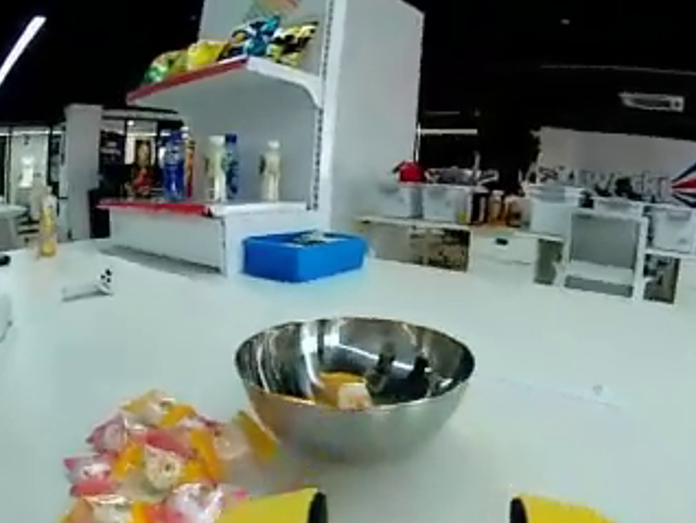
- spatial distance the bowl seen at (355, 384) to the spot at (165, 414): 0.6 feet.
- estimated depth of the bowl seen at (355, 384): 1.4 feet.
- d(the spot at (283, 138), the spot at (233, 222)): 1.2 feet.
- farther from camera (the spot at (187, 475) vs the spot at (233, 222)): The spot at (233, 222).
- depth at the spot at (156, 252): 4.3 feet.
- camera range to the spot at (165, 414): 1.3 feet.
- distance from camera to the spot at (283, 138): 4.4 feet.
